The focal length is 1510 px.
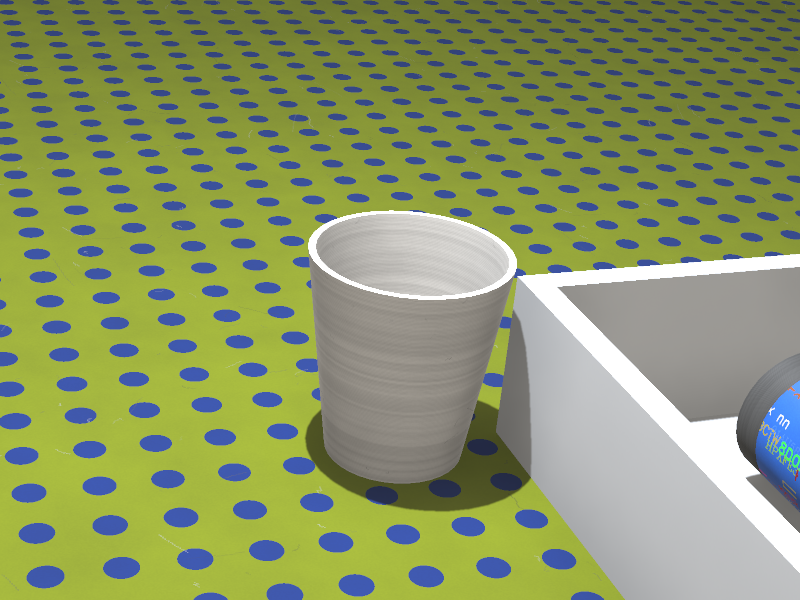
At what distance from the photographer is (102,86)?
3.309 ft

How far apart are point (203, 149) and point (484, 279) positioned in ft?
1.144

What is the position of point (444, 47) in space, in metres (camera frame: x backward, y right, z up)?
(-1.161, 0.034, 0.194)

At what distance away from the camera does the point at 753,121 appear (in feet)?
3.506

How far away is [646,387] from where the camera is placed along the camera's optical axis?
1.790 feet

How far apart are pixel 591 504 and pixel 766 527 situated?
0.112 meters

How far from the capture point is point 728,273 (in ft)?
2.113

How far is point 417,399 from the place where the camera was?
587 millimetres

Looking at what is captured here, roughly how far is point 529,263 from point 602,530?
0.270m

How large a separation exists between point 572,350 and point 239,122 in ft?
1.466

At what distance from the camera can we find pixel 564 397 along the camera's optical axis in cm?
58.9

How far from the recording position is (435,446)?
23.81 inches

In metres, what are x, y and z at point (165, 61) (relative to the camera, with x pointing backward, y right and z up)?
(-1.068, -0.166, 0.169)

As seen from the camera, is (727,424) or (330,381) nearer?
(330,381)

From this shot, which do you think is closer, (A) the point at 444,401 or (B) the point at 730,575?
(B) the point at 730,575

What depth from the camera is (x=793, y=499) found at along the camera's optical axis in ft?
1.941

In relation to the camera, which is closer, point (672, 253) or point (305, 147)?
point (672, 253)
